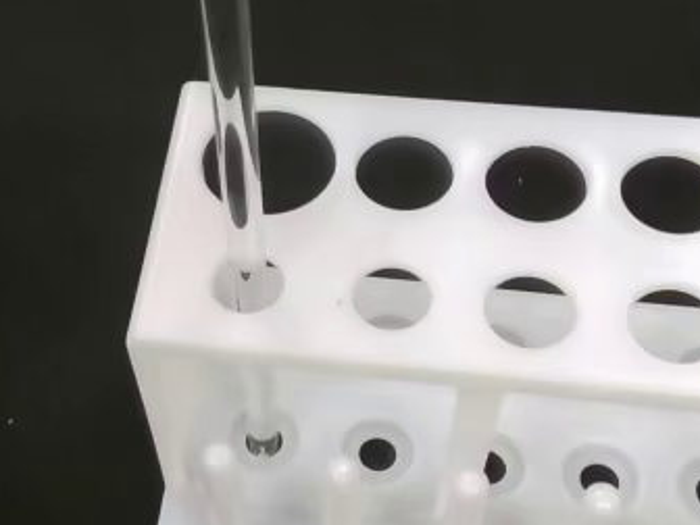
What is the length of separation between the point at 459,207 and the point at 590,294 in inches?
1.31

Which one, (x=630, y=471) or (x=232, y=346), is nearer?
(x=232, y=346)

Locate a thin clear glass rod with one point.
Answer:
(228, 71)

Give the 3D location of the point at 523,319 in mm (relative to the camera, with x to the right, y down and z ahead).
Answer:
(48, 16, 359)

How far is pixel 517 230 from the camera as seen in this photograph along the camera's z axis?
0.897 ft

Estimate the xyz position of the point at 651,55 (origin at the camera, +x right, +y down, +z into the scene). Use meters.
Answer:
(0.095, -0.066, 0.420)

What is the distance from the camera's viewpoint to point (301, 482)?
33.3 cm

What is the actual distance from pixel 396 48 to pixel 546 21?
50mm

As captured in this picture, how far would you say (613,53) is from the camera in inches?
16.53

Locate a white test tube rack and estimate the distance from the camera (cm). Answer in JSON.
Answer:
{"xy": [498, 403], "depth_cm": 26.6}

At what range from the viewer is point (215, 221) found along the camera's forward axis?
0.28 metres

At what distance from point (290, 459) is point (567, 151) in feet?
0.37

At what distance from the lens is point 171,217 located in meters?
0.28

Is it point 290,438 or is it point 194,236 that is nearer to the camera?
point 194,236

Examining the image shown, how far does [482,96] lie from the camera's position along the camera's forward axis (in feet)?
1.34

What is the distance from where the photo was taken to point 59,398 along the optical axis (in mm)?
349

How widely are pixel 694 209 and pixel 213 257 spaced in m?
0.14

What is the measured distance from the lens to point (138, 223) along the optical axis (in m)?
0.38
